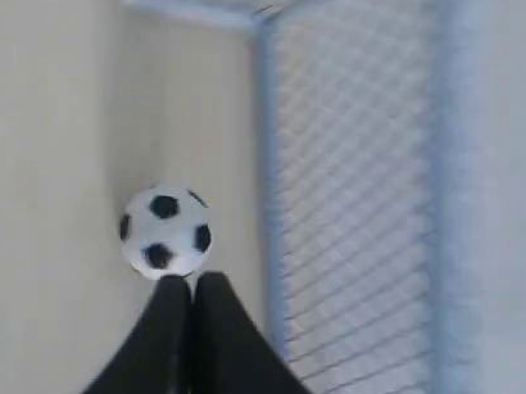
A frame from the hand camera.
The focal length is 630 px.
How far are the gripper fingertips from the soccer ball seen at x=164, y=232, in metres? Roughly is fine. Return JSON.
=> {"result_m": 0.08}
